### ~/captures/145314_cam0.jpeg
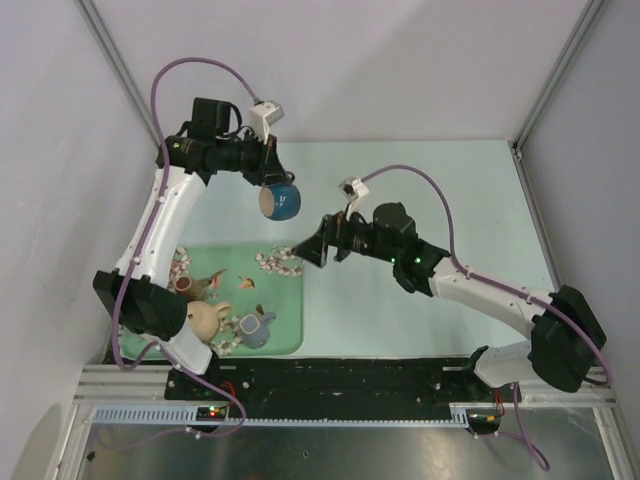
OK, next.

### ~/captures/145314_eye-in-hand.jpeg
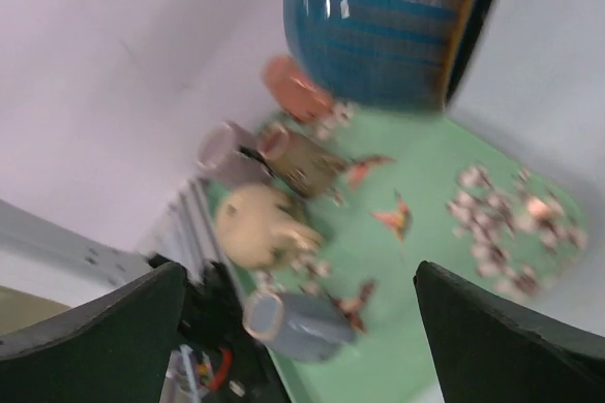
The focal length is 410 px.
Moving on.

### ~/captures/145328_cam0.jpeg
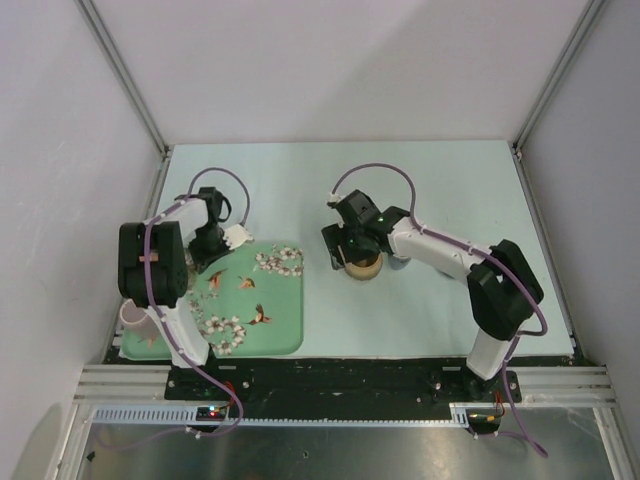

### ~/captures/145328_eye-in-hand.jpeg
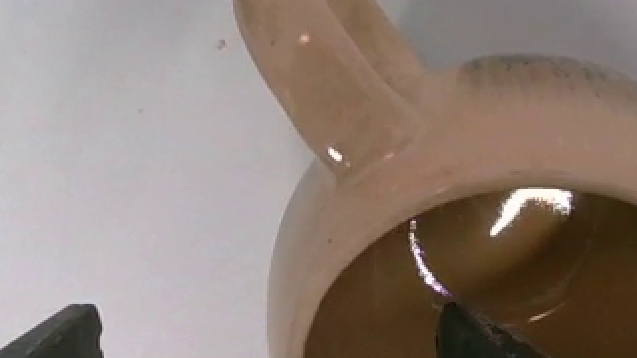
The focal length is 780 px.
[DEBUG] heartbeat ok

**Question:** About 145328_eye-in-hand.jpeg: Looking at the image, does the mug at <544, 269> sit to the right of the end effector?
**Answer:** yep

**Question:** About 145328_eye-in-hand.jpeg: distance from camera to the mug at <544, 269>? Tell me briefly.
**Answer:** I'd say 0.204 m.

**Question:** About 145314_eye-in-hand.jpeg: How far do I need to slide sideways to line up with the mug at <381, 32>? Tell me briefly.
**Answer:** Just about 0.027 m to the right.

